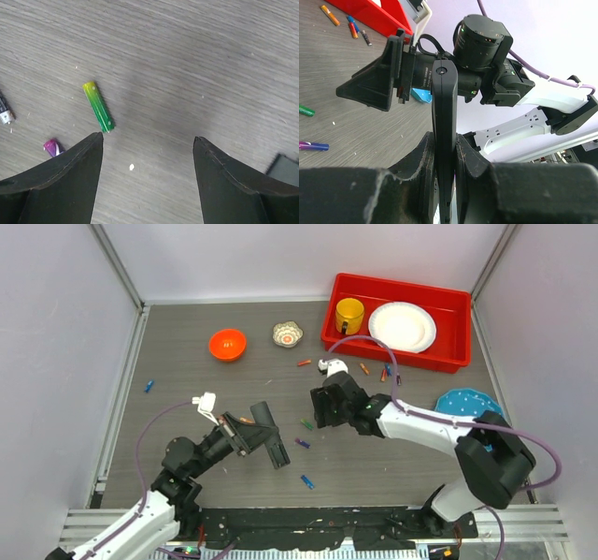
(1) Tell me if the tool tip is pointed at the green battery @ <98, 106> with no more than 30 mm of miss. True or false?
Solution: False.
